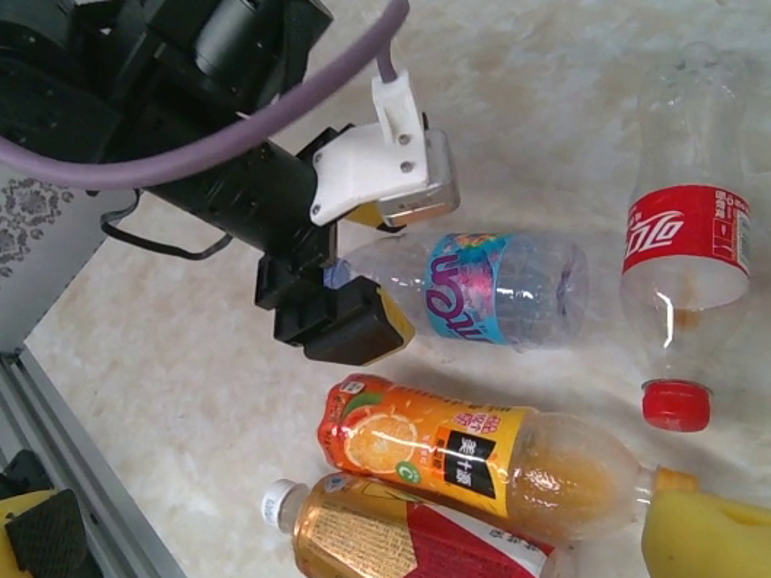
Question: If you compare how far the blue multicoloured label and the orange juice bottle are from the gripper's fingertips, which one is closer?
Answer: orange juice bottle

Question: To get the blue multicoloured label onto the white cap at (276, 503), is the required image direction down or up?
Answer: down

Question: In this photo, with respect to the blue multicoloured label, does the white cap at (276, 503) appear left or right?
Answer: left

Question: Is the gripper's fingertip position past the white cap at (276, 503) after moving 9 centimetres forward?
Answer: no

